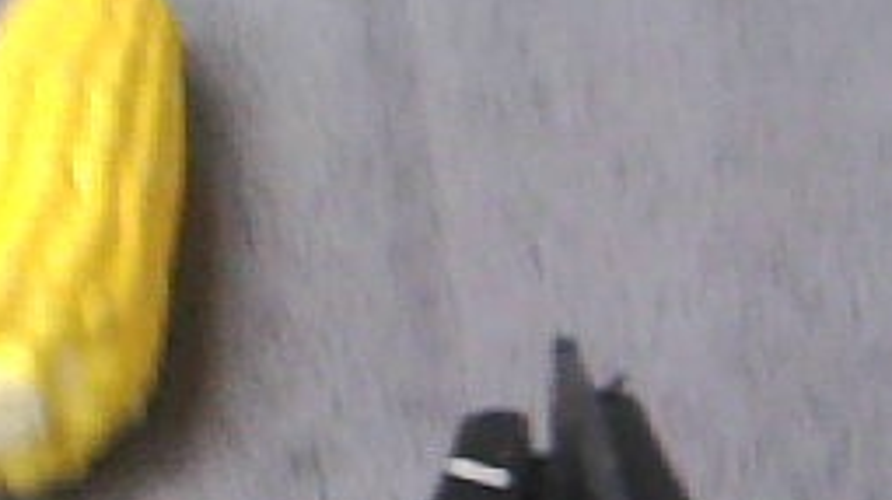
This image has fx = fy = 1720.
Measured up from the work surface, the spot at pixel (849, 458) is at 0.000 m.
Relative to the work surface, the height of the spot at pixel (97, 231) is 0.040 m.
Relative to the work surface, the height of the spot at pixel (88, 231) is 0.041 m.
